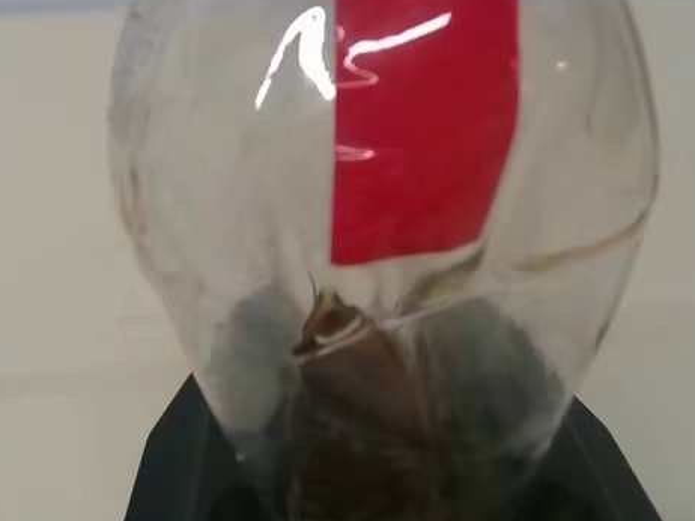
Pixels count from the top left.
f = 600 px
1. distance from camera to point (x=578, y=485)? [mm] A rough figure will do.
69 millimeters
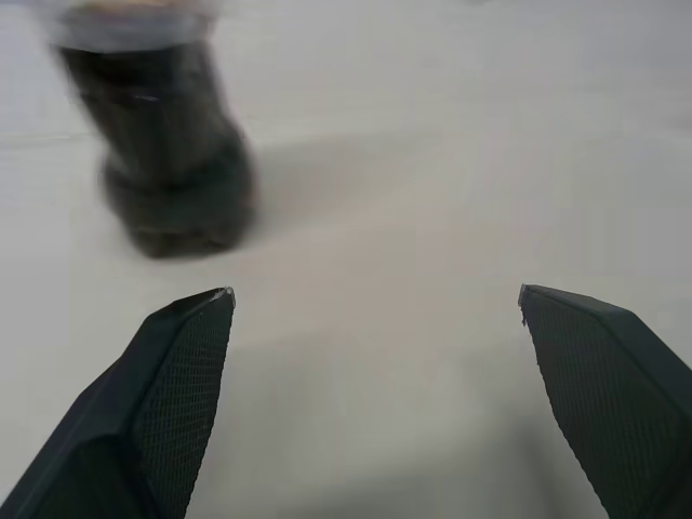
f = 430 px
2. distance from camera to point (x=589, y=438)? [mm] A rough figure will do.
75 millimeters
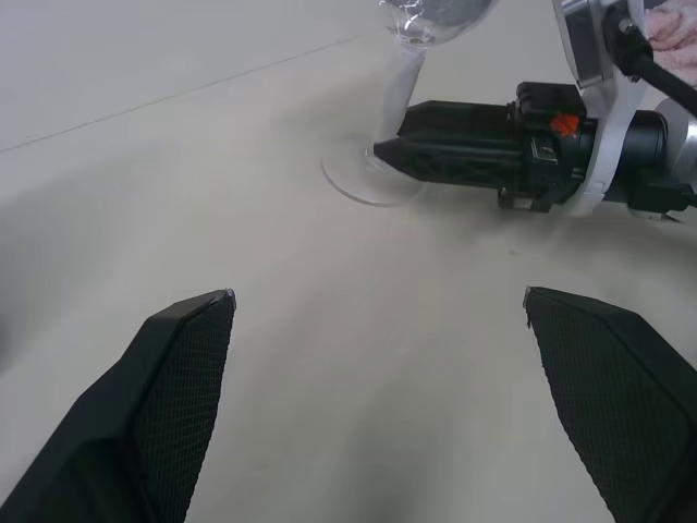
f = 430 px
3. distance from camera to point (x=577, y=233)? [mm] A rough figure will do.
268 millimeters
